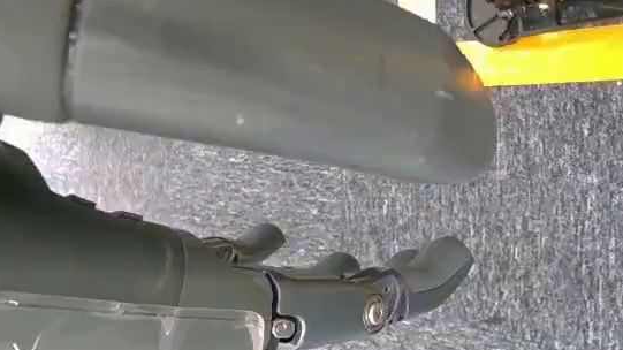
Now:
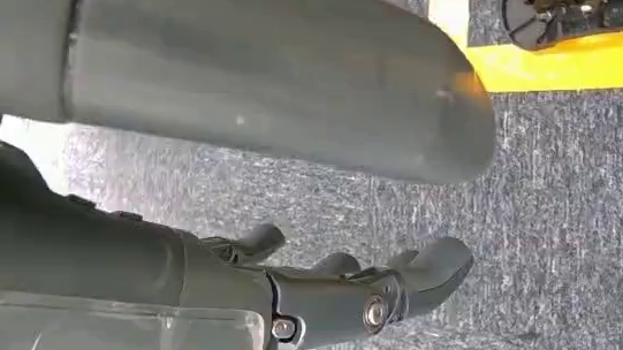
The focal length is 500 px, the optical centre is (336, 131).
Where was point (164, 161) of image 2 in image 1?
[139, 159]
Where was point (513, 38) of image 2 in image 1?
[477, 35]
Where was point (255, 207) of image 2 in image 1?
[230, 203]
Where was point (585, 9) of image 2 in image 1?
[543, 7]
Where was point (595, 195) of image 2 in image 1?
[555, 184]
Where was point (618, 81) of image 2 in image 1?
[575, 75]
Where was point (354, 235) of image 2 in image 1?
[327, 228]
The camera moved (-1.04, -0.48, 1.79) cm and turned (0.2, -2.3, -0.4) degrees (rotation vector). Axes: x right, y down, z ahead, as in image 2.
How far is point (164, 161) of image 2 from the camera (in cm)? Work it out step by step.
Same point in image 1: (139, 159)
Lens distortion: small
Without the rotation = (139, 159) rotated by (-0.2, 2.3, 0.4) degrees = (162, 159)
Parallax in x = 162 - 164 = -2 px, too small to triangulate
Depth ~ 115.9 cm
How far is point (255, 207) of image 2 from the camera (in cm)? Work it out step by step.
Same point in image 1: (230, 203)
Lens distortion: small
Without the rotation = (230, 203) rotated by (-0.2, 2.3, 0.4) degrees = (250, 204)
Parallax in x = 250 - 255 = -5 px, too small to triangulate
Depth ~ 94.3 cm
